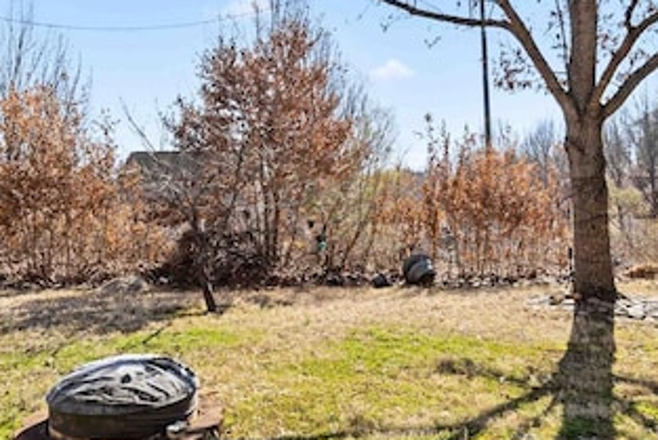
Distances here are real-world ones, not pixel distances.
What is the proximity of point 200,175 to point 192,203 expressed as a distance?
5.21 ft

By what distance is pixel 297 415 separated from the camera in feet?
11.9

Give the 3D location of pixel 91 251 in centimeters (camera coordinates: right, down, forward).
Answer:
(-364, 49, 1031)

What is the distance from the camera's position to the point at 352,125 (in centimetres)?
959

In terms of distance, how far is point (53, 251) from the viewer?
10.1 metres

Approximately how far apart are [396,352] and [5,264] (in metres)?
7.94

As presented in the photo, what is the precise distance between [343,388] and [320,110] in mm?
5859

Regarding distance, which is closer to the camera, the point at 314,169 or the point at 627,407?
the point at 627,407

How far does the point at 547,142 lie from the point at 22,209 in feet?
62.3

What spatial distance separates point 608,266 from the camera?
6560mm

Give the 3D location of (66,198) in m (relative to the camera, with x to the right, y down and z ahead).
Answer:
(-3.77, -0.30, 9.67)

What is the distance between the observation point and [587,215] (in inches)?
252

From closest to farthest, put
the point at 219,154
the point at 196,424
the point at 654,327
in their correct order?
the point at 196,424 < the point at 654,327 < the point at 219,154

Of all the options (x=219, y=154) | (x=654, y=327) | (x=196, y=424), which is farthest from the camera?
(x=219, y=154)

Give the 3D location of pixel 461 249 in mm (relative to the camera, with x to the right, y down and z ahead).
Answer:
(1897, 425, 9506)

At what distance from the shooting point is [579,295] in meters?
6.64

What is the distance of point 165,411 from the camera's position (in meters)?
3.25

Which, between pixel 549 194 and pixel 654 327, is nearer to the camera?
pixel 654 327

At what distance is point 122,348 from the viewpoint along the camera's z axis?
16.7 ft

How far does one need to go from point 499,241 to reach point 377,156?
2.47 meters

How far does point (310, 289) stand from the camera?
28.6 ft

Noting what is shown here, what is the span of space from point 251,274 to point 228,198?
1151 millimetres

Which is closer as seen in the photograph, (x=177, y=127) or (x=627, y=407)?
(x=627, y=407)
